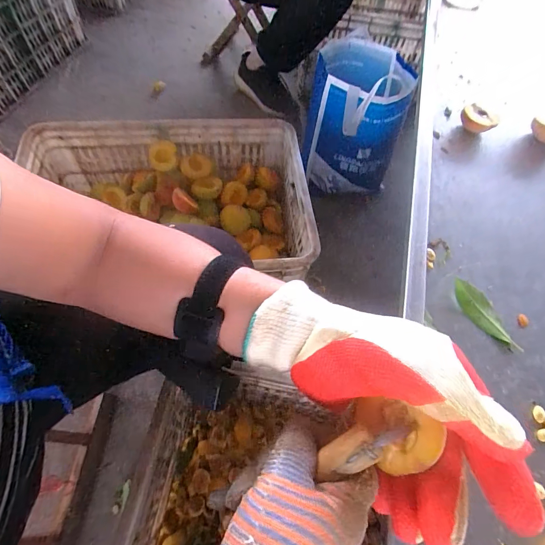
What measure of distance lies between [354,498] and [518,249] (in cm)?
43.8

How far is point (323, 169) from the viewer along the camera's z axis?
973 millimetres

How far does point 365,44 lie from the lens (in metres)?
0.893

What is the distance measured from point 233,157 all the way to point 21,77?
0.810 m

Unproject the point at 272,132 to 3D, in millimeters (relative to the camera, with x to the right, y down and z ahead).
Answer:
(0, -306, 763)

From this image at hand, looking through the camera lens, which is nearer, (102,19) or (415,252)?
(415,252)

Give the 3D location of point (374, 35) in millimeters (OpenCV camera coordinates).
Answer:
(309, -720, 1060)

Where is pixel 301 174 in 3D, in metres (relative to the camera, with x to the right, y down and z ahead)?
(0.059, -0.198, 0.708)

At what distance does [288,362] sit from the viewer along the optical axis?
24.7cm

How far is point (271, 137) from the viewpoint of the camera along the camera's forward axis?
76.9 centimetres

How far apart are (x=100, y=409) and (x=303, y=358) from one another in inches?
24.54

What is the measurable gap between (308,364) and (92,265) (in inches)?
6.99

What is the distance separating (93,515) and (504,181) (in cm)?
89.1

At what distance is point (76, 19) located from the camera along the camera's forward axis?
1238 mm

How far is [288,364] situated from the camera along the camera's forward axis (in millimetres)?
249

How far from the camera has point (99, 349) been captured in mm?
400

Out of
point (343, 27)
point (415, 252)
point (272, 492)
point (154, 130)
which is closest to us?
point (272, 492)

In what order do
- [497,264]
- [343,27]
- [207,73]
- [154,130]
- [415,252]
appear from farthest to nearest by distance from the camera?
1. [207,73]
2. [343,27]
3. [154,130]
4. [497,264]
5. [415,252]

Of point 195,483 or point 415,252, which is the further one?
point 195,483

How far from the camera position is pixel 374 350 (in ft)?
0.686

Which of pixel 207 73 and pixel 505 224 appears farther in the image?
pixel 207 73

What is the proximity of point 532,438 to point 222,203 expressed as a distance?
0.638 meters

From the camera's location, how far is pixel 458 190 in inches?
20.45
